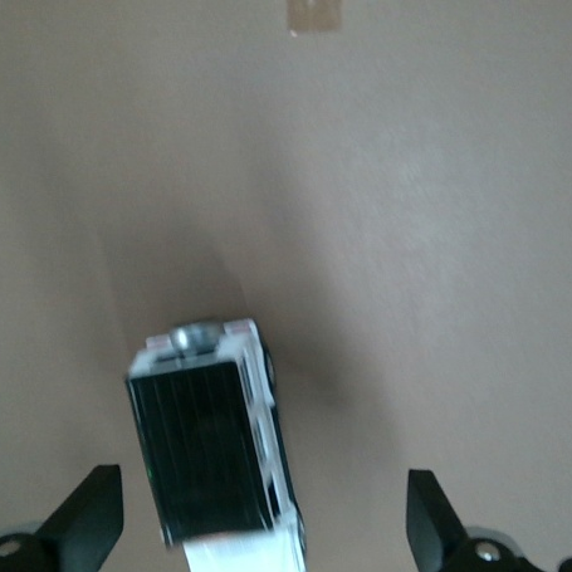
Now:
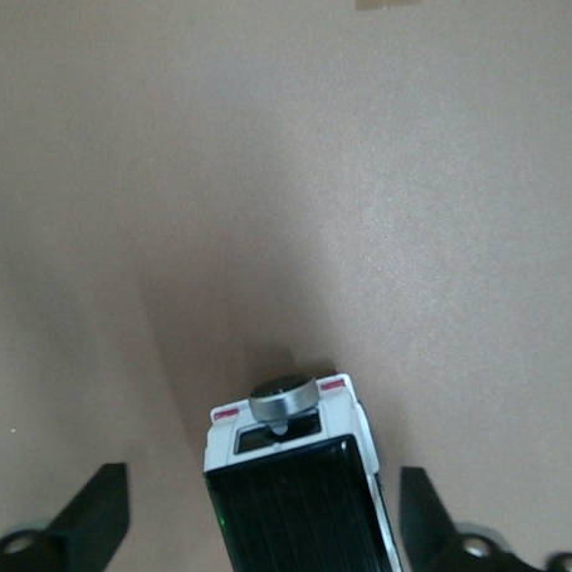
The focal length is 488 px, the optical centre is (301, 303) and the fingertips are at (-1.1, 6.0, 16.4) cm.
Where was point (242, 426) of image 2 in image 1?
[162, 351]
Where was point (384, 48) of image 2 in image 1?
[326, 60]
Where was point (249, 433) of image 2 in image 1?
[165, 355]
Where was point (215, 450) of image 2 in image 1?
[139, 366]
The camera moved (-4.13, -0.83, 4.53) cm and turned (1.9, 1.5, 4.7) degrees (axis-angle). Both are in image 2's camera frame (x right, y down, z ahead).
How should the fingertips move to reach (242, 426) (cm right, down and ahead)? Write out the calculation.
Match in image 1: (162, 351)
Lens distortion: small
With the camera's turn undone = (162, 351) rotated by (-1.9, -1.5, -4.7) degrees = (153, 380)
Disparity in x = 153 - 242 = -89 px
Pixels from centre = 153 - 301 = -148 px
Depth = (focal length * move right - pixels from centre * move ahead) / disparity = (488 * (-4.13) - (-148) * 4.53) / (-89) = (-2015.44 - (-670.44)) / (-89) = -1345 / (-89) = 15.1 cm
Right of the camera = (x - centre x) * depth / focal length = (242 - 301) * 15.1 / 488 = -1.8 cm
Down from the camera = (y - centre y) * depth / focal length = (426 - 303) * 15.1 / 488 = 3.8 cm
Offset = (right, down, depth) - fingertips = (-1.8, 3.8, 15.1) - (-1.1, 6.0, 16.4) = (-0.7, -2.2, -1.3) cm
Between the fingers? no
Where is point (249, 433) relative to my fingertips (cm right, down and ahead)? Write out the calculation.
Match in image 1: (165, 355)
Lens distortion: small
With the camera's turn undone = (165, 355) rotated by (-1.9, -1.5, -4.7) degrees = (156, 384)
Disparity in x = 156 - 249 = -93 px
Pixels from centre = 156 - 301 = -145 px
Depth = (focal length * move right - pixels from centre * move ahead) / disparity = (488 * (-4.13) - (-145) * 4.53) / (-93) = (-2015.44 - (-656.85)) / (-93) = -1358.59 / (-93) = 14.6 cm
Right of the camera = (x - centre x) * depth / focal length = (249 - 301) * 14.6 / 488 = -1.6 cm
Down from the camera = (y - centre y) * depth / focal length = (433 - 303) * 14.6 / 488 = 3.9 cm
Offset = (right, down, depth) - fingertips = (-1.6, 3.9, 14.6) - (-1.1, 6.0, 16.4) = (-0.5, -2.1, -1.8) cm
Between the fingers? no
